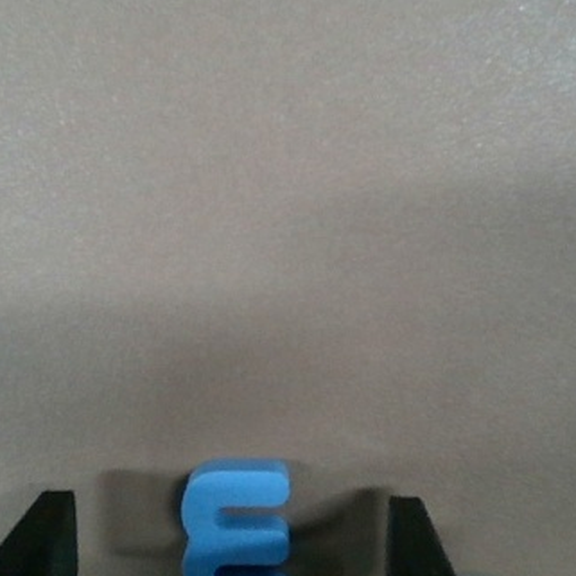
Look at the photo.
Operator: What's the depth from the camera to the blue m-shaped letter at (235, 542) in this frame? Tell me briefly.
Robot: I'd estimate 0.15 meters.
